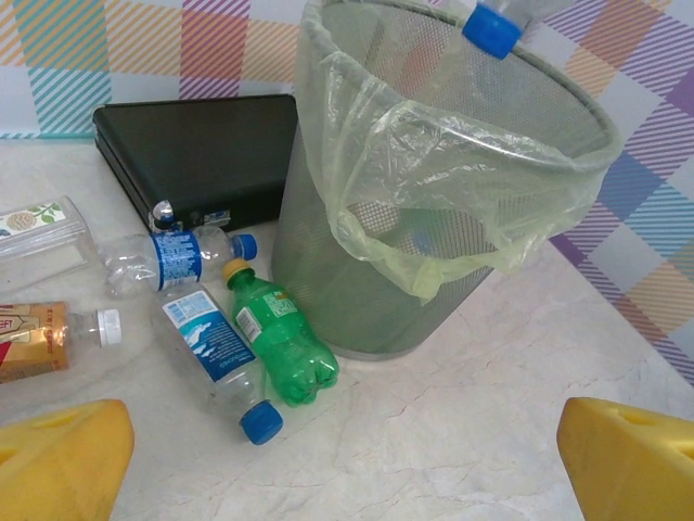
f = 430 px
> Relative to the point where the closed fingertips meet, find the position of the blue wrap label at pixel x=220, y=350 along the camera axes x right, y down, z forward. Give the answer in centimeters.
(-10.1, 3.8, 26.3)
